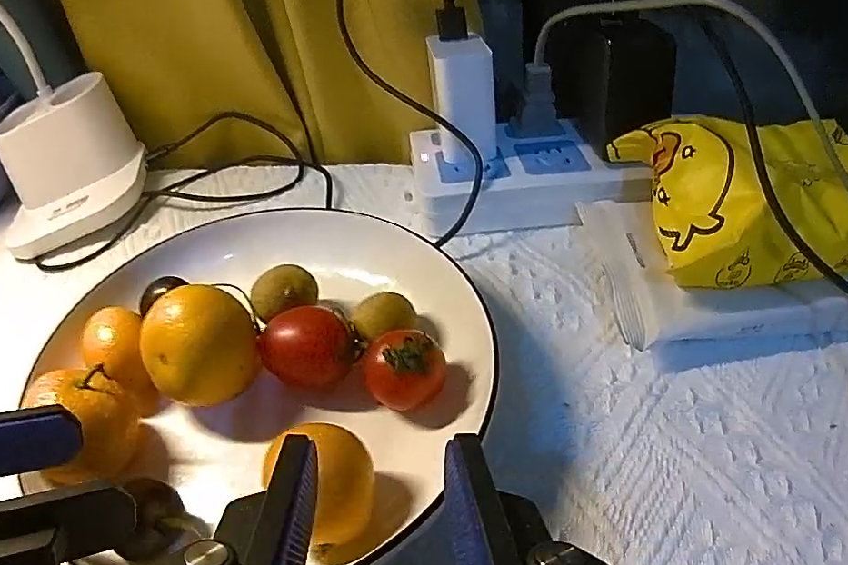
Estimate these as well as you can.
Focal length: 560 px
Operator: To crop the power strip out of this picture while leaving the red tomato seen at (404,371) in, which edge, left or right, should the crop come from?
Robot: right
Operator: If the camera swivels sideways, in which direction, left or right, is the white plate seen at (207,453) lost before it is ever centred?
Robot: right
Operator: In the camera image, which way does the gripper travel when it goes straight from the power strip over to the red tomato seen at (404,371): right or left?
Robot: left
Operator: When rendering a z-buffer whose values increase with distance from the camera, which has the larger value, the red tomato seen at (404,371) or the power strip?
Robot: the power strip
